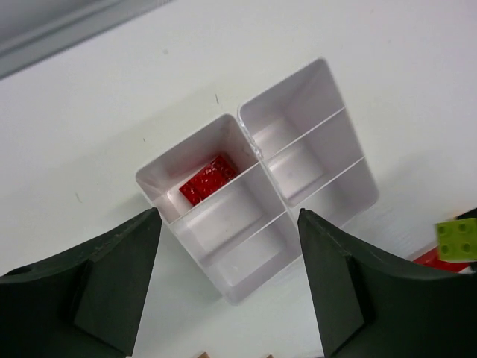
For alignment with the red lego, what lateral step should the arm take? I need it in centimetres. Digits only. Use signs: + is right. -2.9
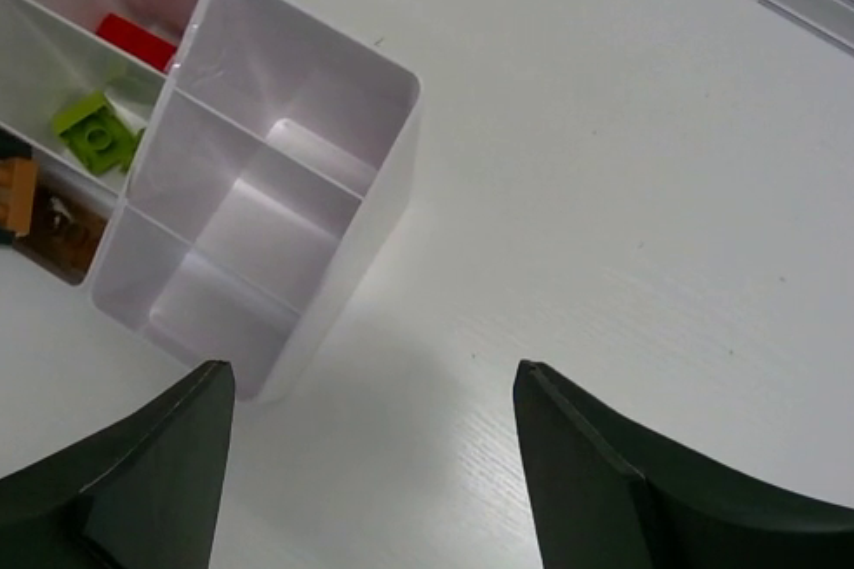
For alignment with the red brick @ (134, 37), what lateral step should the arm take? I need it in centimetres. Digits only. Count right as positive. -12.7
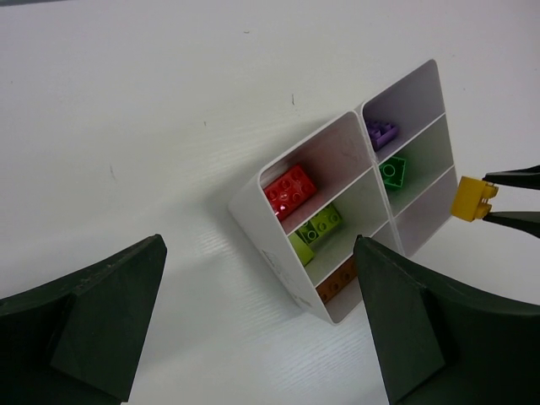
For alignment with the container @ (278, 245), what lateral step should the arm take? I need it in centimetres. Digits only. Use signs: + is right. 1.2
